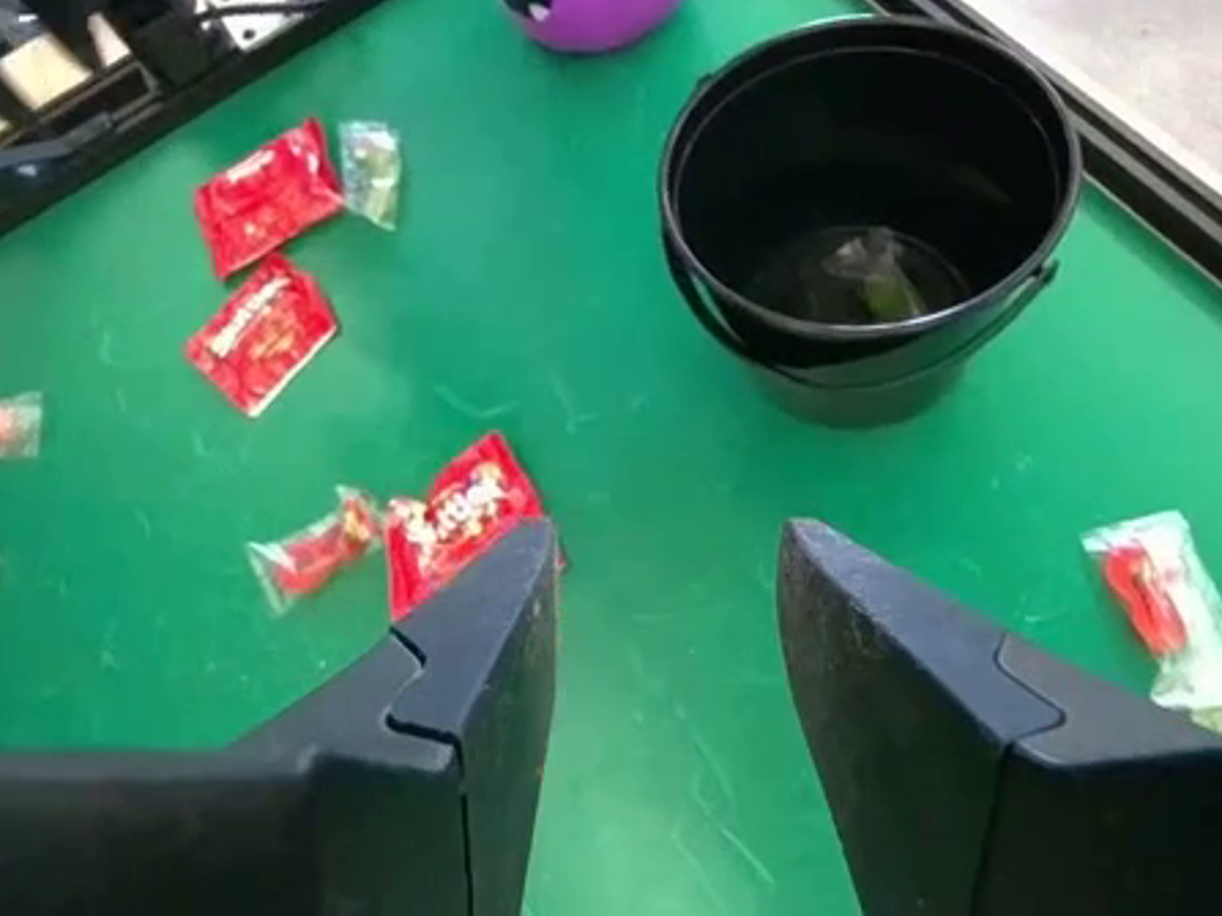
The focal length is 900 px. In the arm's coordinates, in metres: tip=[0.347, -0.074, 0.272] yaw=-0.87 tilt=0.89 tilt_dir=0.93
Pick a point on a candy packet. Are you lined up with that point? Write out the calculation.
Candy packet: at (296, 561)
Spot straight below the gripper: (821, 796)
Offset right in the picture ≈ -0.233 m
Offset up in the picture ≈ 0.105 m
Picture right, in the arm's axes = (cos(yaw), sin(yaw)) = (cos(-0.87), sin(-0.87)) = (0.645, -0.764)
Picture up, in the arm's axes = (-sin(yaw), cos(yaw)) = (0.764, 0.645)
Move = offset right * picture right + offset up * picture up = -0.233 * (0.645, -0.764) + 0.105 * (0.764, 0.645) = (-0.070, 0.246) m
New position = tip + move = (0.347, -0.074) + (-0.070, 0.246) = (0.277, 0.172) m
Distance to move = sqrt((-0.070)^2 + 0.246^2) = 0.256 m
Lined up (within 0.02 m)? 0.256 >= 0.02, so no
